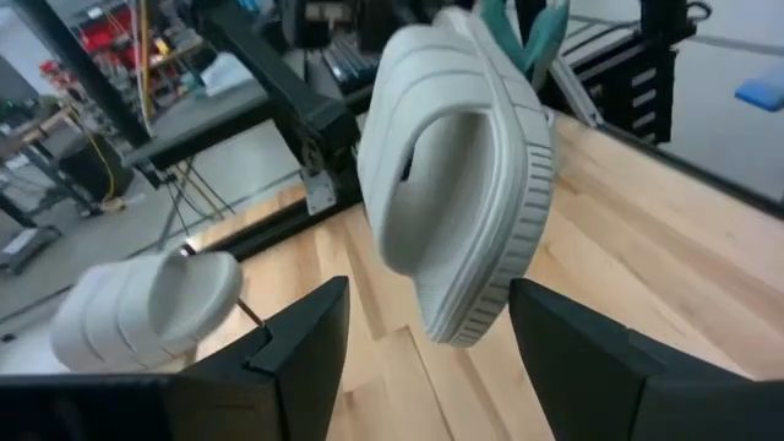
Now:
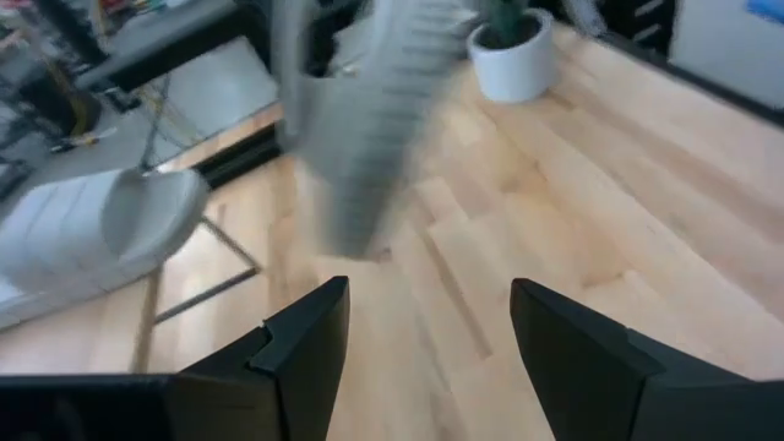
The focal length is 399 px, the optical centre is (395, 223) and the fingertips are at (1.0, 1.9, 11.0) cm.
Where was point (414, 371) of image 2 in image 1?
out of view
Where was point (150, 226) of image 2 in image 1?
[189, 307]
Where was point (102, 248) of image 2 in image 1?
[147, 328]
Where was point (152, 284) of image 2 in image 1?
[187, 361]
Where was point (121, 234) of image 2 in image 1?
[163, 315]
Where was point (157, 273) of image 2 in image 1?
[193, 353]
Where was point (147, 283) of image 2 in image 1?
[183, 361]
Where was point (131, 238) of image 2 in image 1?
[172, 318]
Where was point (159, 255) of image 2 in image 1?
[197, 335]
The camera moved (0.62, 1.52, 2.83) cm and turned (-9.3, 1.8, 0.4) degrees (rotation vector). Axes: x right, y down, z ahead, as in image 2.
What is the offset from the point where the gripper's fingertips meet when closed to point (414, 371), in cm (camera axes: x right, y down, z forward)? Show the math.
Same point in image 1: out of view, so can't triangulate
Depth ~ 33.4 cm
Right of the camera = (x - centre x) * depth / focal length = (414 - 395) * 33.4 / 399 = 1.6 cm
Down from the camera = (y - centre y) * depth / focal length = (371 - 223) * 33.4 / 399 = 12.4 cm
From the fingertips = (right, down, depth) - fingertips = (1.6, 12.4, 33.4) - (1.0, 1.9, 11.0) = (0.6, 10.5, 22.4) cm
Between the fingers? no
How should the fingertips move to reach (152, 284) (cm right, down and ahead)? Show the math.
Same point in image 1: (187, 361)
Lens distortion: small
With the camera's turn undone = (187, 361) rotated by (9.3, -1.8, -0.4) degrees = (181, 295)
Parallax in x = 181 - 152 = 29 px
Pixels from centre = 181 - 395 = -214 px
Depth = (focal length * move right - pixels from centre * move ahead) / parallax = (399 * 0.62 - (-214) * 2.83) / 29 = (247.38 - (-605.62)) / 29 = 853 / 29 = 29.4 cm
Right of the camera ~ -18.1 cm
Down from the camera ~ 4.5 cm
From the fingertips = (right, down, depth) - fingertips = (-18.1, 4.5, 29.4) - (1.0, 1.9, 11.0) = (-19.1, 2.6, 18.4) cm
Between the fingers? no
